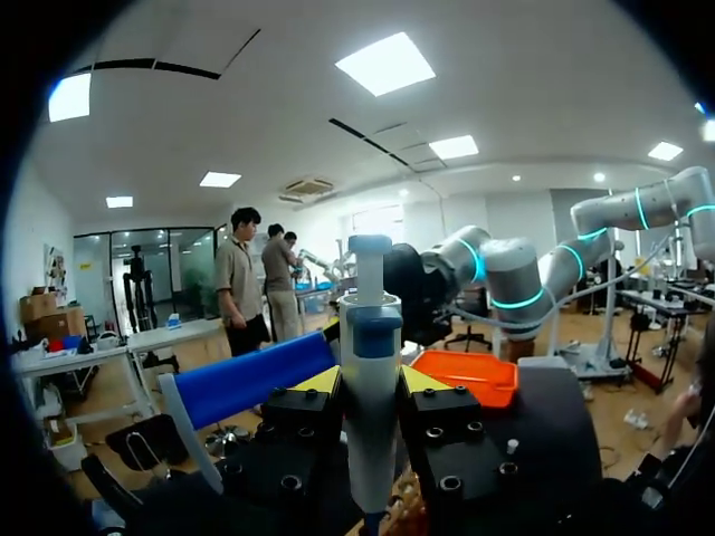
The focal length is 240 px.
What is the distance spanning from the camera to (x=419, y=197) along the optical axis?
195.27 inches

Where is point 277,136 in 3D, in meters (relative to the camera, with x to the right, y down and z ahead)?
(-1.025, -1.608, 2.188)

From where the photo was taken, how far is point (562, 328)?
102.08 inches

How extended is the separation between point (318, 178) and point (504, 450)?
13.610 feet

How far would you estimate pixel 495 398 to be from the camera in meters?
0.468

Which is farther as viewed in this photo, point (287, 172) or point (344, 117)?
point (287, 172)

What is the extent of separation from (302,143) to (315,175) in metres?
1.170

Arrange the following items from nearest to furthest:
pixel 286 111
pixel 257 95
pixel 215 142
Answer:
1. pixel 257 95
2. pixel 286 111
3. pixel 215 142

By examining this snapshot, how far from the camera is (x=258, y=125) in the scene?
6.135 ft

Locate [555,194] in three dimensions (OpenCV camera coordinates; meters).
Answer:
(4.134, -1.862, 3.781)

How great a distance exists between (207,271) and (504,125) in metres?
6.445

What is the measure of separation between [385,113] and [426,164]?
1.645m

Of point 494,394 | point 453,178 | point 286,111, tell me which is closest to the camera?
point 494,394

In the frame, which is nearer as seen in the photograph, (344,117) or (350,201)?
(344,117)

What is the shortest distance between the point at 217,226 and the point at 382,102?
480.0 cm

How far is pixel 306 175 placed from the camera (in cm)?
354.4

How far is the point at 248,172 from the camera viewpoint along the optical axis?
2.964 meters

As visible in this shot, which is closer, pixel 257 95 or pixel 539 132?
pixel 257 95

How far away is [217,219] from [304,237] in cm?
228.0

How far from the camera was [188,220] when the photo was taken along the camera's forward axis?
167.69 inches

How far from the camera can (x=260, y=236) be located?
14.747ft

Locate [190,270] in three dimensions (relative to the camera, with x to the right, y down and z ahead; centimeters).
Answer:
(-419.9, -19.5, 445.3)

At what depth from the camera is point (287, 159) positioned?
9.257 feet
